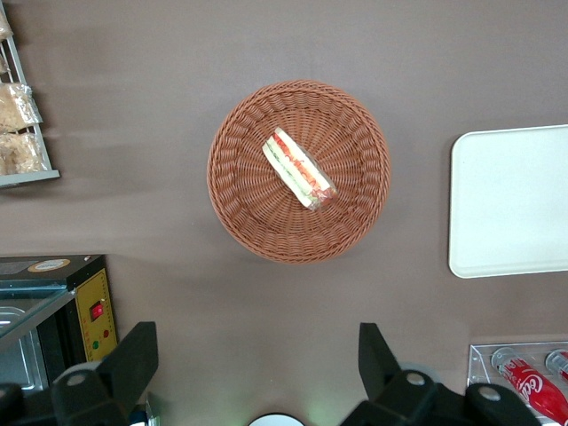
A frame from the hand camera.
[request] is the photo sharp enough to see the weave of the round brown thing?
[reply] yes, the weave is clear
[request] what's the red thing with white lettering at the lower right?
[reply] a Coca-Cola bottle
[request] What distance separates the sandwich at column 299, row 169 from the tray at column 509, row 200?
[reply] 39.7 cm
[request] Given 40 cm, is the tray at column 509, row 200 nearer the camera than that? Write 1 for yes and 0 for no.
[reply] 0
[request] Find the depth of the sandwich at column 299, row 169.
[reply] 50.6 cm
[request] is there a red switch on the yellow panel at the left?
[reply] yes, there is
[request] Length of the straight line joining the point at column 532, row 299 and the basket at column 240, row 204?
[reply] 58.5 cm
